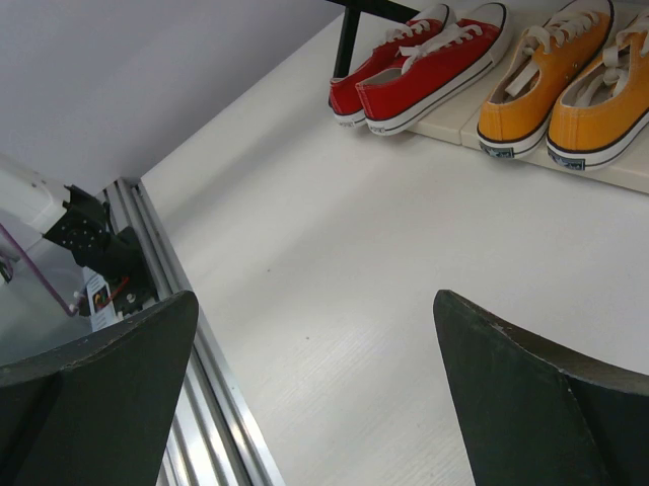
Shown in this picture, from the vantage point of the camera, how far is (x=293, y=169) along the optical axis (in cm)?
62.7

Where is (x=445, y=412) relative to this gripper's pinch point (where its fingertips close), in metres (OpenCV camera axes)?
(0.109, 0.125, 0.194)

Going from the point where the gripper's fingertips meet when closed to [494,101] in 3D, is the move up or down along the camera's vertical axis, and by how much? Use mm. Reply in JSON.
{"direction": "up", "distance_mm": 171}

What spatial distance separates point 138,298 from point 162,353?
1.743ft

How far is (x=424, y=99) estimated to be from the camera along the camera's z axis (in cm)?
50.8

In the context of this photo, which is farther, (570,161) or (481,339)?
(570,161)

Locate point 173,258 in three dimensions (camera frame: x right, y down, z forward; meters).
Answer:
(-0.240, 0.020, 0.631)

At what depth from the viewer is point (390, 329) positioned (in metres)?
0.41

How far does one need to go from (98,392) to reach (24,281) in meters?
0.90

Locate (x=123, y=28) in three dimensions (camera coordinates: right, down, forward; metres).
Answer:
(-0.372, -0.403, 0.727)

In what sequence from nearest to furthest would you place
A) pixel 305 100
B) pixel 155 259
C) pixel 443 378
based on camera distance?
pixel 443 378
pixel 155 259
pixel 305 100

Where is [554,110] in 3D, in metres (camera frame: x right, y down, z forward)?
(0.215, -0.127, 0.367)

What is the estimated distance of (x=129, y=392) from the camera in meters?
0.10

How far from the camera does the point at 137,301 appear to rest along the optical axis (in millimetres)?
590

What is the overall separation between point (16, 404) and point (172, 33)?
2.861 feet

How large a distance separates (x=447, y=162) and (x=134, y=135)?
0.67 meters

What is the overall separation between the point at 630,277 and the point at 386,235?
0.24 m

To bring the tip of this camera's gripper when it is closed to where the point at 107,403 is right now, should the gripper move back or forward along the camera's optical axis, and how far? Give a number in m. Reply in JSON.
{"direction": "back", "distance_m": 0.062}

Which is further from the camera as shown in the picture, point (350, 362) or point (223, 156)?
point (223, 156)

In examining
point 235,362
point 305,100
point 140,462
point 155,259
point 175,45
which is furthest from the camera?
point 175,45

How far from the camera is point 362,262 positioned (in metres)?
0.47

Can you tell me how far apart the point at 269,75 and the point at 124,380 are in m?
0.86

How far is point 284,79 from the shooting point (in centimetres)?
81.0

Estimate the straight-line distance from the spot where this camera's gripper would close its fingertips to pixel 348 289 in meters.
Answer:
0.31

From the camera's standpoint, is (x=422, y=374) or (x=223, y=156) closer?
(x=422, y=374)

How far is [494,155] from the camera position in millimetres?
428

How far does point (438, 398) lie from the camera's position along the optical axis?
1.156 feet
